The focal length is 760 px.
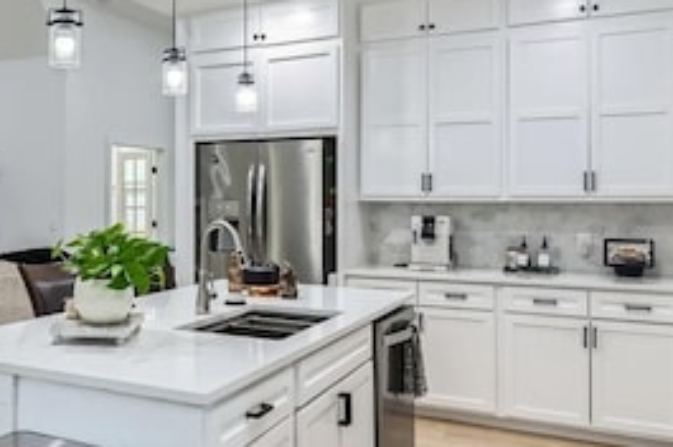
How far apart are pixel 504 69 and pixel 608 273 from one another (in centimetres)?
140

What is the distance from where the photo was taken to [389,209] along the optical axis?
18.6 ft

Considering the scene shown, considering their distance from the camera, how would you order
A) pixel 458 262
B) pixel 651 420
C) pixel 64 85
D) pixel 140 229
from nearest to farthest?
pixel 651 420
pixel 458 262
pixel 64 85
pixel 140 229

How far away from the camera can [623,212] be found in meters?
5.29

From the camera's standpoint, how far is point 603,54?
492cm

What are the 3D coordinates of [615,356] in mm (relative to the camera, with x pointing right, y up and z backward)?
(1427, -699, -4660)

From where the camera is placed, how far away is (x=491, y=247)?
18.0ft

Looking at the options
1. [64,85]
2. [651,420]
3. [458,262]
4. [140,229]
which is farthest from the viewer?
[140,229]

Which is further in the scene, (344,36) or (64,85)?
(64,85)

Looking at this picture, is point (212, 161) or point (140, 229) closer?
point (212, 161)

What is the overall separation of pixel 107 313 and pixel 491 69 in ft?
11.2

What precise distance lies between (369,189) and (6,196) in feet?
14.0

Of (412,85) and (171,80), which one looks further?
(412,85)

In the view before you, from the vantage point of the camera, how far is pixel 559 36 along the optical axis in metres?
4.99

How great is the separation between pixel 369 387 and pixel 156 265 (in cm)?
119

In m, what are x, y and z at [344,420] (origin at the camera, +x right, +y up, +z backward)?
(0.00, -0.71, -2.93)

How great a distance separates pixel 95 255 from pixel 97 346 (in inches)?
11.5

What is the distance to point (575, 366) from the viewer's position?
4723 mm

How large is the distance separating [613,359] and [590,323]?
0.21 metres

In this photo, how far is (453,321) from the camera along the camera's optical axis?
194 inches

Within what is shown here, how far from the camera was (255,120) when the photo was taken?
17.2 ft

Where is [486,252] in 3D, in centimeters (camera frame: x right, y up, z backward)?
(93, -18, -550)

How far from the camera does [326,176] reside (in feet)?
16.9
